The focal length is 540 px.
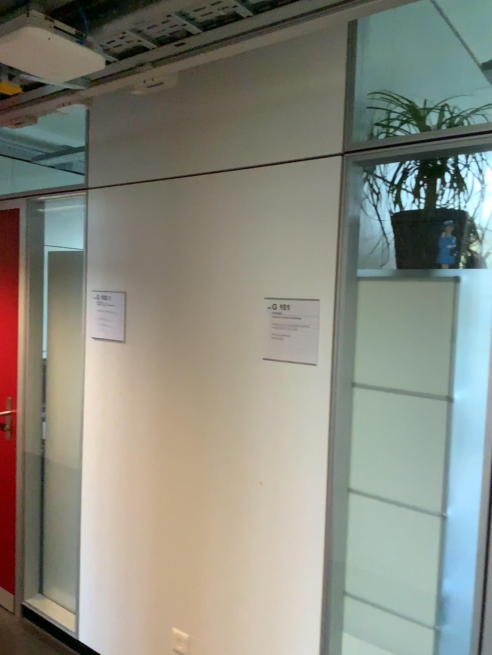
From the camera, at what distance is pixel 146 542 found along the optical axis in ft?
7.32

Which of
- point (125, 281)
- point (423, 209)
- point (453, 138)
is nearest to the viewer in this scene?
point (453, 138)

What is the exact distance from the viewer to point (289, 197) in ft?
5.87

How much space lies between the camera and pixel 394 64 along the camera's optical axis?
2109 millimetres

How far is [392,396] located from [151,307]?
1010 mm

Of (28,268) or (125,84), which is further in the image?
(28,268)

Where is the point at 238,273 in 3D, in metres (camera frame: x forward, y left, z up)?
(1.92, 0.02, 0.16)

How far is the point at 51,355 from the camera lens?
2750 mm

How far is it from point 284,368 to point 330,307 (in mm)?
266

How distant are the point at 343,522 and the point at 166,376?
2.79 ft

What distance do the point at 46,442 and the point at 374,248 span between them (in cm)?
193

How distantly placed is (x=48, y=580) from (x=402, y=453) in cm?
213

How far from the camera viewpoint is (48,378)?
9.06 ft

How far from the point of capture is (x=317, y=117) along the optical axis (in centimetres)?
172

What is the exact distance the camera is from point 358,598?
179 centimetres

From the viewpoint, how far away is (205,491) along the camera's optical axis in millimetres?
2035

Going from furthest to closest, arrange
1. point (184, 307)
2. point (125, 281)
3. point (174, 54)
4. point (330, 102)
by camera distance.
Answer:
point (125, 281) > point (184, 307) > point (330, 102) > point (174, 54)

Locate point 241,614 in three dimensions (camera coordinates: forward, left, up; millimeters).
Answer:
(1943, 15, -1051)

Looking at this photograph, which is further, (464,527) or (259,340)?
(259,340)

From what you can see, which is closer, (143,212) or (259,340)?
(259,340)

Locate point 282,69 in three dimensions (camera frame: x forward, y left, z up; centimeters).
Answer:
(179, -12, 83)

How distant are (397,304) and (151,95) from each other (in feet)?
4.14

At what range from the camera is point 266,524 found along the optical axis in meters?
1.87
